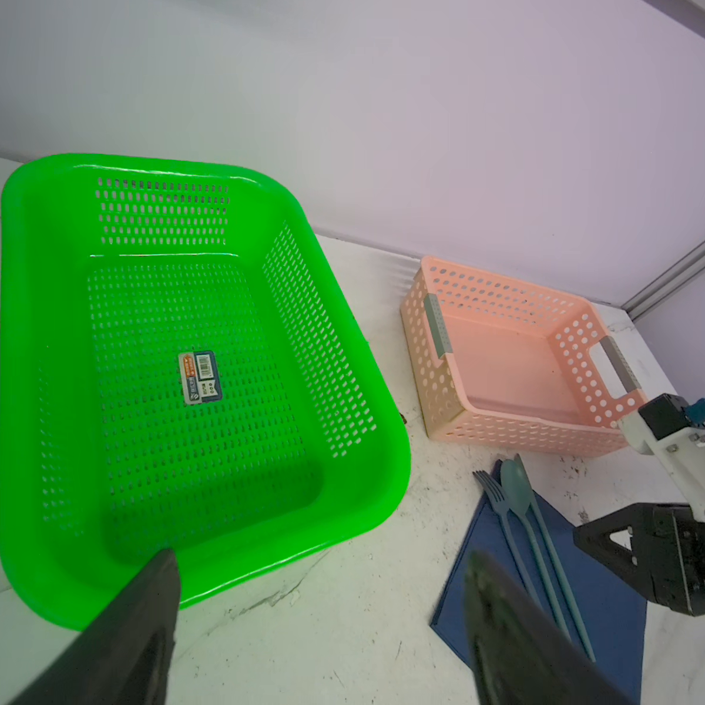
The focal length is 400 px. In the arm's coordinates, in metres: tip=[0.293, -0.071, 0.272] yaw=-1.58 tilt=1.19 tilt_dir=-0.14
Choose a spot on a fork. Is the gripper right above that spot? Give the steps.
Fork: pixel (494, 493)
Spot straight below the gripper: (202, 664)
Gap right in the image ≈ 0.276 m
Gap up in the image ≈ 0.140 m
Image right, in the arm's axes = (cos(yaw), sin(yaw)) = (cos(-1.58), sin(-1.58)) = (-0.009, -1.000)
Image up, in the arm's axes = (-sin(yaw), cos(yaw)) = (1.000, -0.009)
Move = gap right × image right + gap up × image up = 0.276 × (-0.009, -1.000) + 0.140 × (1.000, -0.009) = (0.138, -0.277) m
Target = tip + move = (0.293, -0.071) + (0.138, -0.277) = (0.431, -0.348) m
Distance to move = √(0.138² + (-0.277)²) = 0.309 m
Lined up (within 0.02 m)? 0.309 ≥ 0.02, so no
